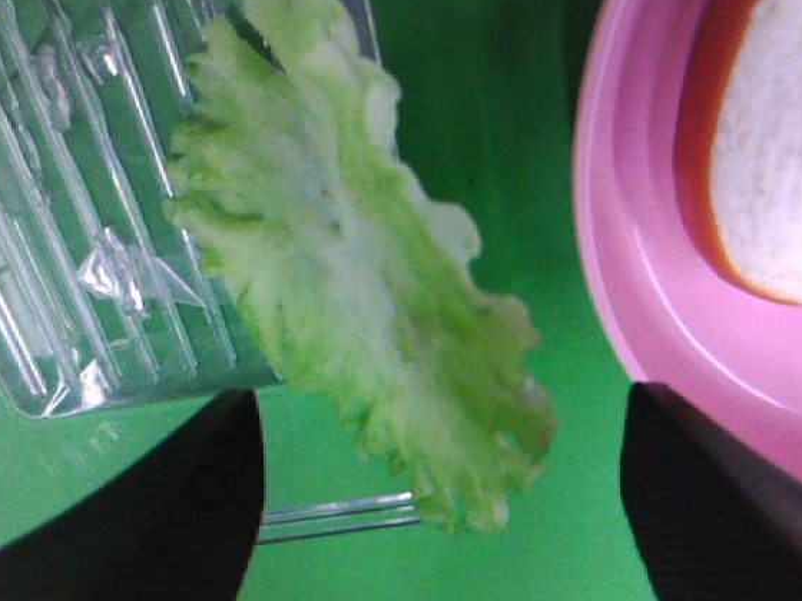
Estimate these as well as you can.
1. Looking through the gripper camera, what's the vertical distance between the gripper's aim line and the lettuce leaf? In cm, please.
Up by 1.5 centimetres
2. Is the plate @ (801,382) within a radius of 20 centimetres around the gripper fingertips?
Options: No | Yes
Yes
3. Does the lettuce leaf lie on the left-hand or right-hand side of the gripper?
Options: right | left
left
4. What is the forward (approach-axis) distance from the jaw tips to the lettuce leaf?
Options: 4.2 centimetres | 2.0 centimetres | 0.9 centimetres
4.2 centimetres
